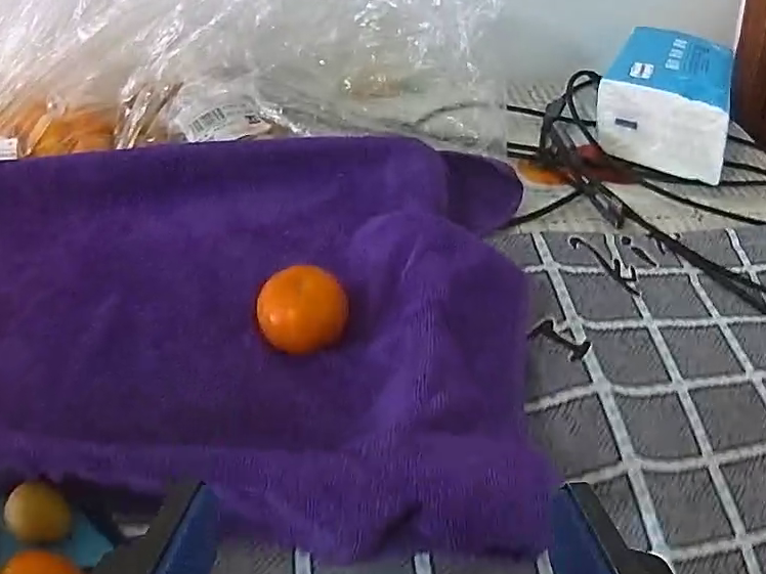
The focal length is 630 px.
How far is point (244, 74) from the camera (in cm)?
37.6
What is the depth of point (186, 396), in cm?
26.2
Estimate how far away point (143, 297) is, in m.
0.304
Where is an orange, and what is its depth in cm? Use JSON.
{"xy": [303, 310], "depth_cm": 26.2}
